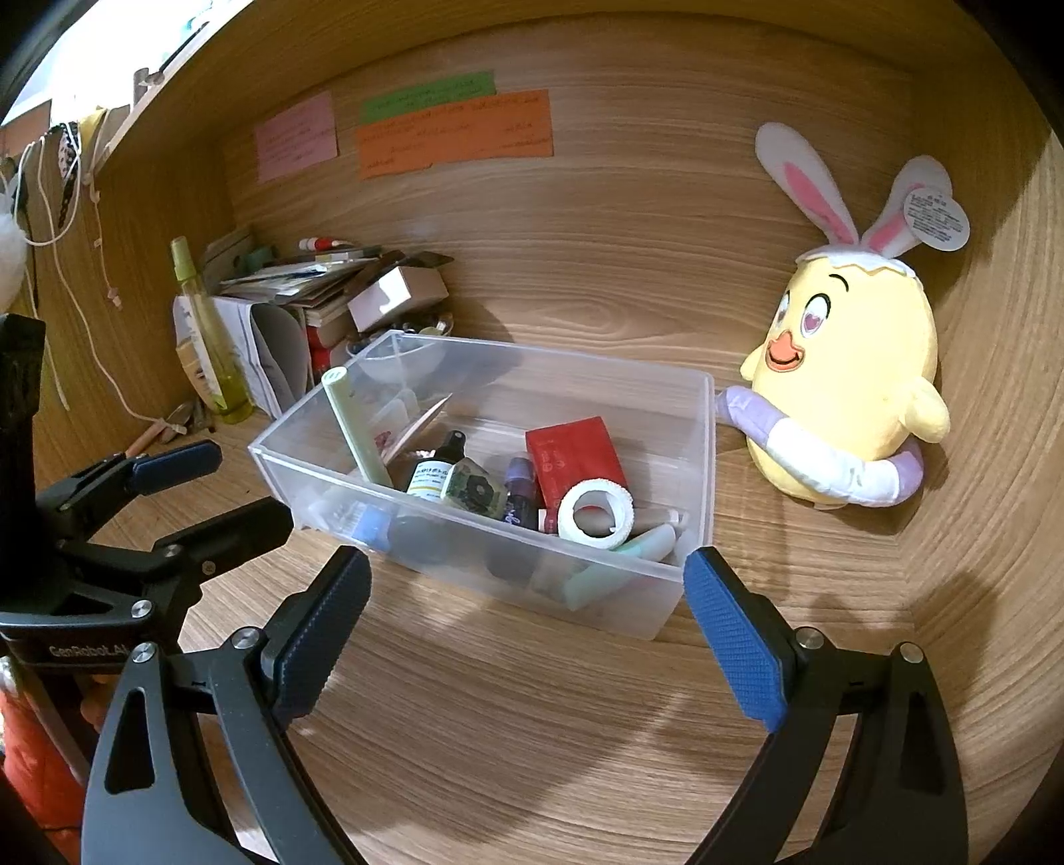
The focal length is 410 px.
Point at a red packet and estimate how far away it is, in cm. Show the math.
Position in the image: (574, 452)
Endpoints: (539, 482), (619, 464)
Span in pixels = sqrt((619 - 539)^2 + (482 - 464)^2) = 82 px
True span: about 5.4 cm
Depth = focal length * true span / span in pixels = 410 * 5.4 / 82 = 27.0 cm
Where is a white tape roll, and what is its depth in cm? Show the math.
Position in the image: (604, 494)
Endpoints: (561, 502), (634, 523)
Span in pixels = sqrt((634 - 561)^2 + (523 - 502)^2) = 76 px
True span: about 3.9 cm
Depth = focal length * true span / span in pixels = 410 * 3.9 / 76 = 21.0 cm
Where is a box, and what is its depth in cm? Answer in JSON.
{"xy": [404, 289], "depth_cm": 33.6}
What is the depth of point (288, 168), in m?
0.353
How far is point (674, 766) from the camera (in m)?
0.136
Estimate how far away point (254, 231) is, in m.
0.422
